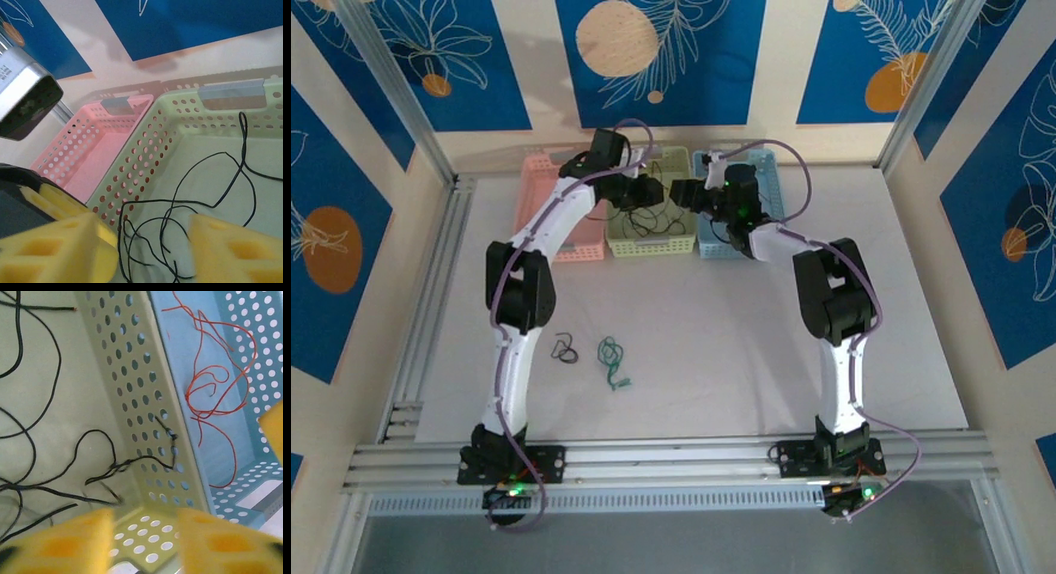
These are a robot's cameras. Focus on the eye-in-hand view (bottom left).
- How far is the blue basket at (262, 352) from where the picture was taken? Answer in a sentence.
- The camera sees the blue basket at (262, 352) at a depth of 315 mm.
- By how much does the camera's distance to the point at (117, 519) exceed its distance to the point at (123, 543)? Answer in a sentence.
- The distance from the camera to the point at (117, 519) minus the distance to the point at (123, 543) comes out to 31 mm.
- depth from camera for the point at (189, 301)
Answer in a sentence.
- Along the camera's viewing axis, the point at (189, 301) is 305 mm out.
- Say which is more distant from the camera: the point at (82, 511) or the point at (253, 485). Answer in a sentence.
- Of the point at (82, 511) and the point at (253, 485), the more distant from the viewpoint is the point at (253, 485).
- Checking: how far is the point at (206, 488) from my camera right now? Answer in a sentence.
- The camera sees the point at (206, 488) at a depth of 184 mm.
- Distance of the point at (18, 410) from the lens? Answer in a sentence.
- The z-distance from the camera to the point at (18, 410) is 187 mm.
